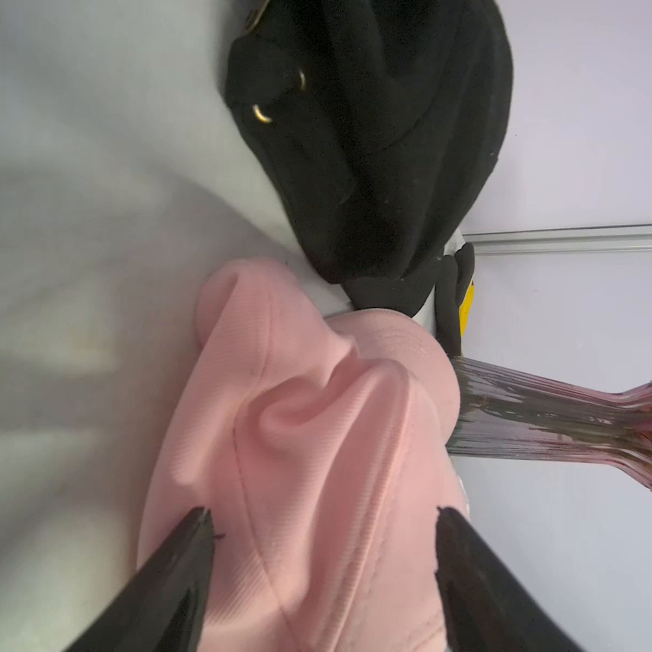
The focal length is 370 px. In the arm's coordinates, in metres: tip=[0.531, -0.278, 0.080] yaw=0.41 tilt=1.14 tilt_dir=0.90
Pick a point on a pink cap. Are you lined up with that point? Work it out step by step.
Pink cap: pixel (309, 431)
Spot straight below the gripper: (303, 521)
Offset right in the picture ≈ 0.010 m
Offset up in the picture ≈ 0.020 m
Picture right, in the arm's axes = (cos(yaw), sin(yaw)) = (cos(0.41), sin(0.41)) = (0.917, 0.399)
Picture up, in the arm's axes = (-sin(yaw), cos(yaw)) = (-0.399, 0.917)
Move = offset right · picture right + offset up · picture up = 0.010 · (0.917, 0.399) + 0.020 · (-0.399, 0.917) = (0.001, 0.022) m
Goal = tip + move = (0.531, -0.278) + (0.001, 0.022) = (0.532, -0.256) m
Length of the move = √(0.001² + 0.022²) = 0.022 m
Lined up (within 0.02 m)? 0.022 ≥ 0.02, so no
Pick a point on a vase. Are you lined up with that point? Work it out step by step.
Vase: pixel (527, 417)
Spot straight below the gripper: (303, 521)
Offset right in the picture ≈ 0.318 m
Offset up in the picture ≈ -0.044 m, after correcting for the viewing angle (in raw pixels, the point is above the landing spot)
Picture right, in the arm's axes = (cos(yaw), sin(yaw)) = (cos(0.41), sin(0.41)) = (0.917, 0.399)
Picture up, in the arm's axes = (-sin(yaw), cos(yaw)) = (-0.399, 0.917)
Move = offset right · picture right + offset up · picture up = 0.318 · (0.917, 0.399) + (-0.044) · (-0.399, 0.917) = (0.309, 0.087) m
Goal = tip + move = (0.531, -0.278) + (0.309, 0.087) = (0.840, -0.191) m
Length of the move = √(0.309² + 0.087²) = 0.321 m
Lined up (within 0.02 m)? 0.321 ≥ 0.02, so no
